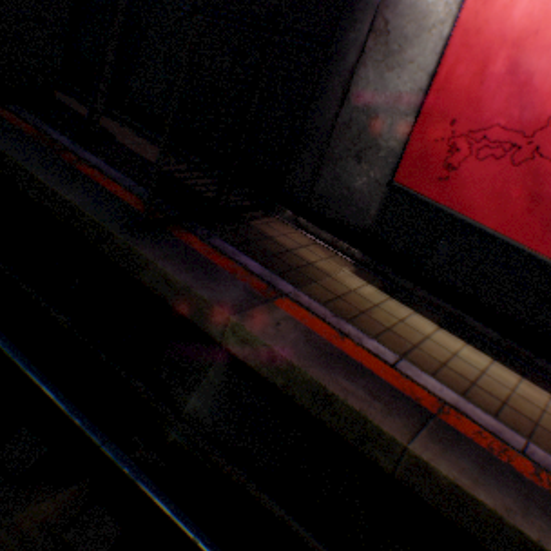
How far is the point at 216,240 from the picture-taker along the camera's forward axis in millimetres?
7067

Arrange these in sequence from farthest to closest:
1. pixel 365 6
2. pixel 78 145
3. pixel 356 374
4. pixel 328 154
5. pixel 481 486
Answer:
pixel 78 145 > pixel 328 154 > pixel 365 6 > pixel 356 374 > pixel 481 486

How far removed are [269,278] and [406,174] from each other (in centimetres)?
198

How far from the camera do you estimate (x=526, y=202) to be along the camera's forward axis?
580 cm

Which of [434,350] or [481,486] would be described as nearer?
[481,486]

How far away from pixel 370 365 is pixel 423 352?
0.82m

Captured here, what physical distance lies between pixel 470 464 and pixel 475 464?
57 mm

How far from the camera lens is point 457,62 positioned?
5.91 metres

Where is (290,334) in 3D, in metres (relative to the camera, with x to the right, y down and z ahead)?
(0.17, 0.55, 5.75)

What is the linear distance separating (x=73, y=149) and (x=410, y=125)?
184 inches

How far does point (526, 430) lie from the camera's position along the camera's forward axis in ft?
18.0

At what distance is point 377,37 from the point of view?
23.3 ft

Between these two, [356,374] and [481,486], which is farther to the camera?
[356,374]

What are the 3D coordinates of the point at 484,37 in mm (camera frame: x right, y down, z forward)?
(2210, -2508, 5689)

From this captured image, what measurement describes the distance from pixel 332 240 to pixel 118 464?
4102mm

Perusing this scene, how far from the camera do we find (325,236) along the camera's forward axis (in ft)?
26.2

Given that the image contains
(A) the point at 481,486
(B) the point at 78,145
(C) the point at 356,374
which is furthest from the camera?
(B) the point at 78,145

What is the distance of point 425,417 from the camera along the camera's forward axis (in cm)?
521

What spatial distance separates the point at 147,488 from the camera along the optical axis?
4.85 metres

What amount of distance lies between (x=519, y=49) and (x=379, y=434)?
13.1 feet

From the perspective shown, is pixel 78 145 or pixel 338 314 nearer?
pixel 338 314

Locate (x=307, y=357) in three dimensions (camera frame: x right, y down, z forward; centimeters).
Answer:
(32, 74, 547)

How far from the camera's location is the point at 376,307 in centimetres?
679
